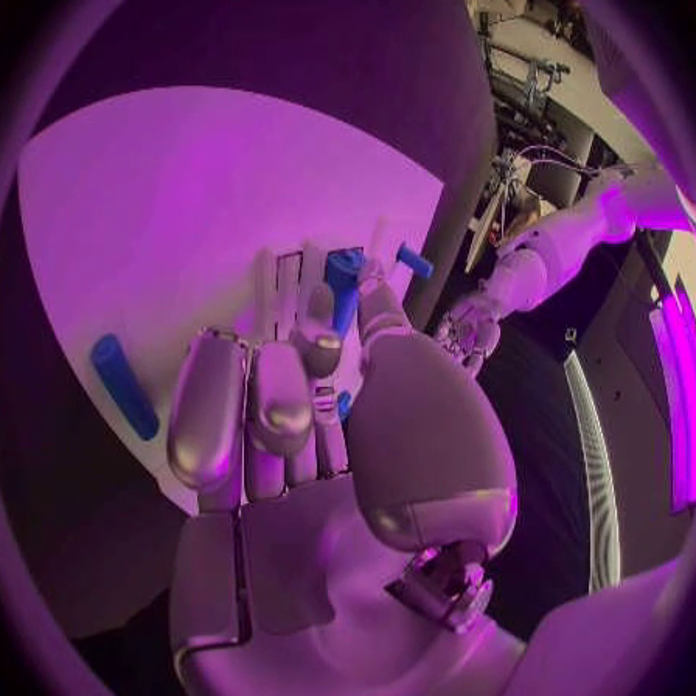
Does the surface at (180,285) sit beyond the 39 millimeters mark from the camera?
Yep.
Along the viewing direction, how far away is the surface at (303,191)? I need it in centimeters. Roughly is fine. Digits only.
11
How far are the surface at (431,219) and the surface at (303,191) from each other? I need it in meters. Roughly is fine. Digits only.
0.24
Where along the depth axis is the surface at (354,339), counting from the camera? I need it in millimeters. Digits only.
256
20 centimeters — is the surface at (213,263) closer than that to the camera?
Yep.
